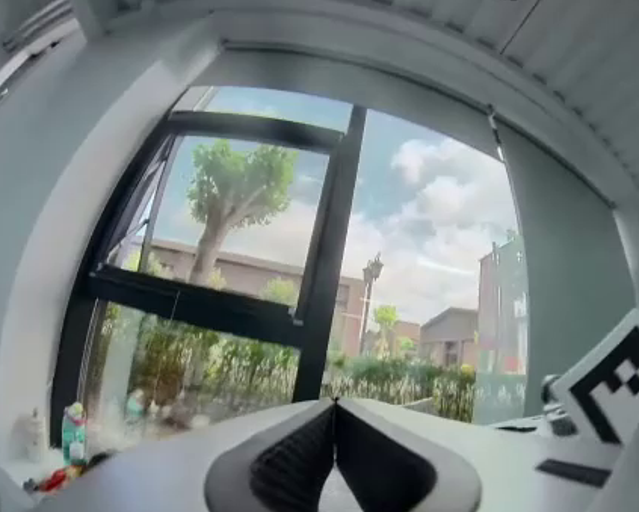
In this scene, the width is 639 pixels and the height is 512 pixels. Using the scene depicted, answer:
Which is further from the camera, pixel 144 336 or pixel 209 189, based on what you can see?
pixel 209 189

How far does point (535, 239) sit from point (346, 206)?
92.9cm

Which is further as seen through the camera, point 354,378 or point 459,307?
point 459,307

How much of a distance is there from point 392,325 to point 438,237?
39.6cm

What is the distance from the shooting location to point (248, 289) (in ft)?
2.493

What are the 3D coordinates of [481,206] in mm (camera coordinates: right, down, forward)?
(722, -243, 899)

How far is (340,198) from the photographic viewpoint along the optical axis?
2.717 ft

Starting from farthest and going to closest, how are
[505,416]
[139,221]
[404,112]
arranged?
1. [404,112]
2. [139,221]
3. [505,416]

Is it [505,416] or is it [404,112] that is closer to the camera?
[505,416]

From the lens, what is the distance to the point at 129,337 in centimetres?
71.6

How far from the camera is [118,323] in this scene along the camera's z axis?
72.8 centimetres

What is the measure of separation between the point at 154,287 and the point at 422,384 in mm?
960

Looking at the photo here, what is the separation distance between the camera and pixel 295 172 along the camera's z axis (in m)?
0.946

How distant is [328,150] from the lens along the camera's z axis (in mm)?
975

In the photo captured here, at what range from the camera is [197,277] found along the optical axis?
0.776m

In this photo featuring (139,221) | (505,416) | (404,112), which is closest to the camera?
(505,416)

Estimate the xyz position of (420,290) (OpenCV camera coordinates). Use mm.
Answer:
(358, 118, 756)

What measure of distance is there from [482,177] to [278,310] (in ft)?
3.658

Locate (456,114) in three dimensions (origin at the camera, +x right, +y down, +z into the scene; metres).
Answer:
(0.764, -0.832, 1.094)

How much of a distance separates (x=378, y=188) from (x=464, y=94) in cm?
102.0

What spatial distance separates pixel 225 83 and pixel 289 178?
0.645 metres

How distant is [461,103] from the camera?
1153 mm

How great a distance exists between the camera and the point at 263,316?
672 mm
